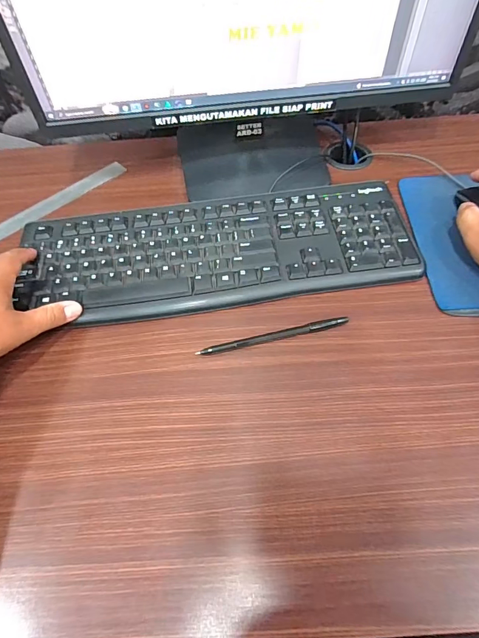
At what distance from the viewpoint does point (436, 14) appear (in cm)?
41.1

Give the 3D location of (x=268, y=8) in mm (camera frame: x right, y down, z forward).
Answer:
(29, -312, 389)

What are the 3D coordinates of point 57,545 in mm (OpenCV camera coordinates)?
(-138, 171, 297)

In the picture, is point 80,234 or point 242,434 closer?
point 242,434

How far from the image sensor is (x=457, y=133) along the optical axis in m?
0.55

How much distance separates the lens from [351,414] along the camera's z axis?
33.9 cm

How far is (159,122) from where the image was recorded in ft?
1.52

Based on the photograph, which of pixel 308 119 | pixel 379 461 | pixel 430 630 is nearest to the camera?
pixel 430 630

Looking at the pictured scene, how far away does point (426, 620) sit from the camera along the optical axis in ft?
0.86

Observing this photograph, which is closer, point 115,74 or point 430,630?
point 430,630

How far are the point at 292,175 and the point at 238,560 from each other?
1.401 feet

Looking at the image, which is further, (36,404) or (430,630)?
(36,404)

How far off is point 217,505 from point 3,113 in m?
0.62

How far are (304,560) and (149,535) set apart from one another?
0.382ft

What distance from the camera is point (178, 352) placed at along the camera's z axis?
381 millimetres

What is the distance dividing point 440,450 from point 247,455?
0.16 meters

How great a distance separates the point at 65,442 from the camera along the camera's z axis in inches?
13.37

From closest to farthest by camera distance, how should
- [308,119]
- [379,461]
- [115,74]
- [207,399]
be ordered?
[379,461], [207,399], [115,74], [308,119]

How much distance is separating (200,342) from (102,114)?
11.61 inches

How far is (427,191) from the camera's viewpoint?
48.5 centimetres

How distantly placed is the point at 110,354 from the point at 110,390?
39 millimetres

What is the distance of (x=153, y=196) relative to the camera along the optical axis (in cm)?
50.5

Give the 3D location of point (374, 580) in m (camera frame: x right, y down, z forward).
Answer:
(0.095, 0.183, 0.275)
